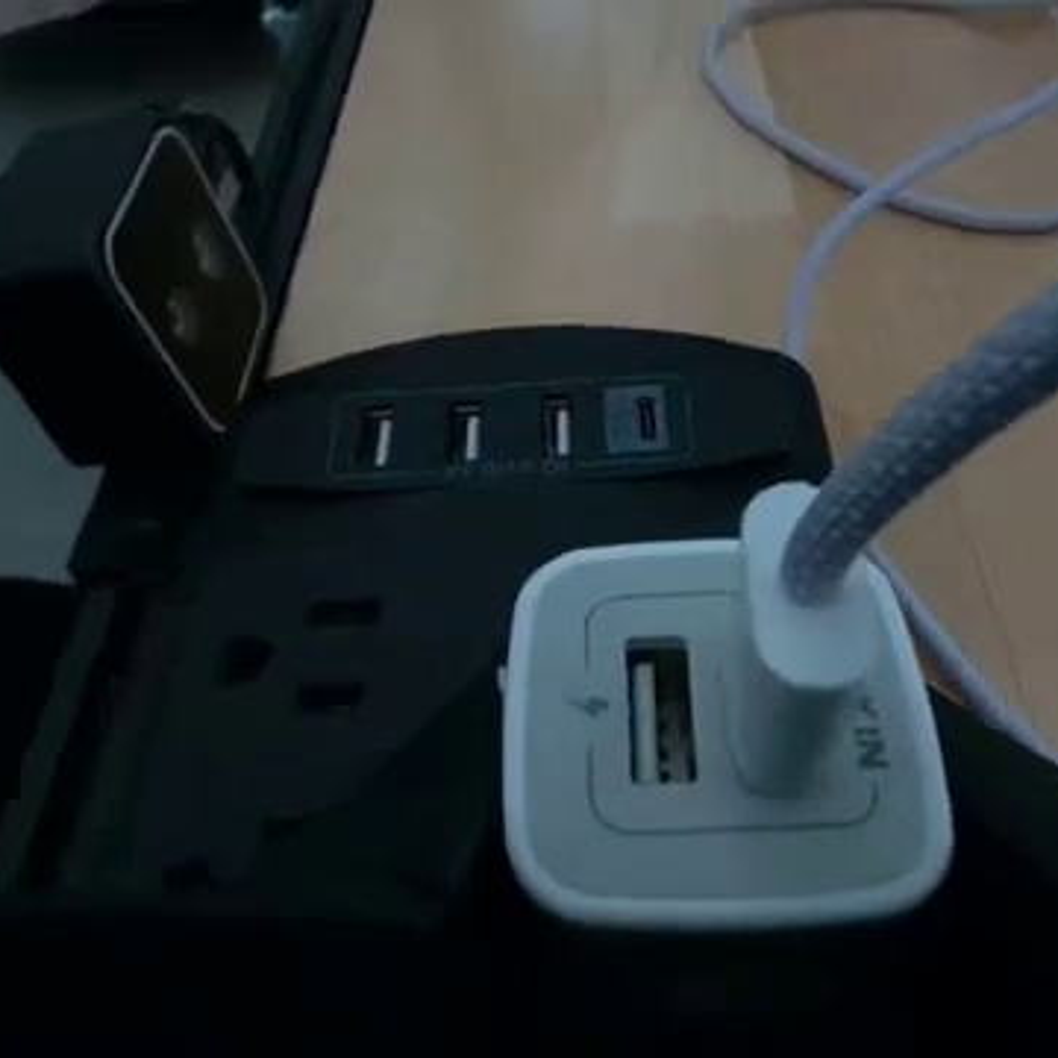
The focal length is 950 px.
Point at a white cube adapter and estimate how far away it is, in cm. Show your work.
Pixel: (730, 733)
Opposite edges: (687, 542), (742, 926)
Apparent size = √((742 - 687)² + (926 - 542)²) = 388 px
Real size ≈ 3.3 cm
Distance = focal length × real size / apparent size = 950 × 3.3 / 388 = 8.1 cm
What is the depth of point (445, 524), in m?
0.149
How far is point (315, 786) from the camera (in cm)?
12.1
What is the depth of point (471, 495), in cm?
15.2
